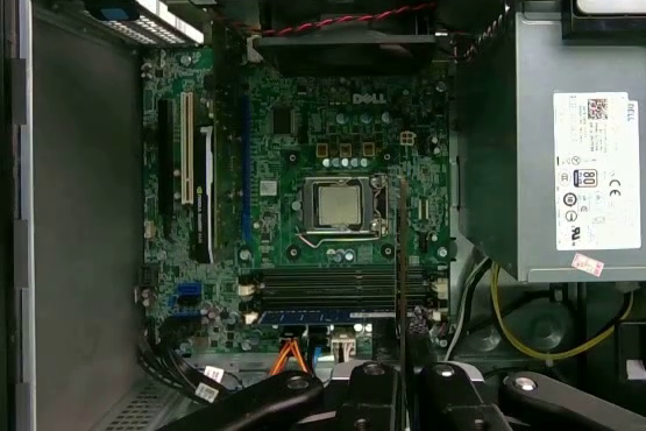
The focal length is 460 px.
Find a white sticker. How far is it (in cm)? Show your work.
Location: (596, 125)
Edges: (595, 94), (598, 250)
Size in pixels = sqrt((598 - 595)^2 + (250 - 94)^2) = 156 px
Real size ≈ 7.7 cm
Distance from the camera = focal length * real size / size in pixels = 460 * 7.7 / 156 = 22.7 cm
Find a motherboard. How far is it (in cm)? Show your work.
Location: (277, 174)
Edges: (145, 199), (450, 201)
Size in pixels = sqrt((450 - 145)^2 + (201 - 199)^2) = 305 px
Real size ≈ 24.2 cm
Distance from the camera = focal length * real size / size in pixels = 460 * 24.2 / 305 = 36.5 cm
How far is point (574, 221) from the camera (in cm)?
22.7
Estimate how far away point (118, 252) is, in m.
0.328
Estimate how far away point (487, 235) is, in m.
0.289
